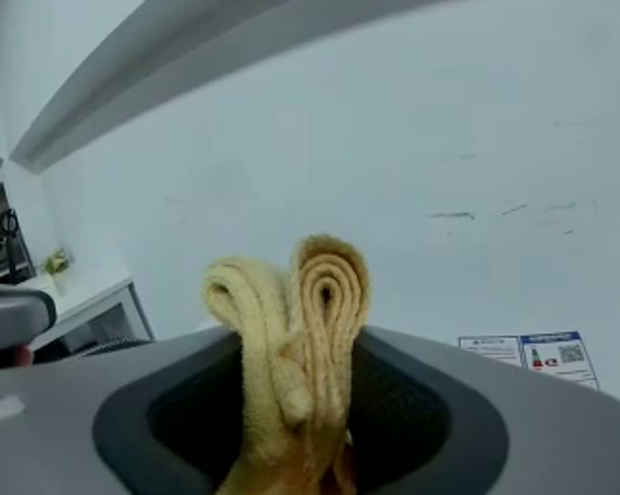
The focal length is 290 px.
### In this picture, how far from the camera is the spot at column 215, row 39?
Approx. 531 mm

### Which of the two, the spot at column 329, row 89 or the spot at column 283, row 342, is further from the camera?
The spot at column 329, row 89

### In the actual world, the spot at column 217, row 338 is how far from the cloth near column 298, row 319?
Approx. 28 mm

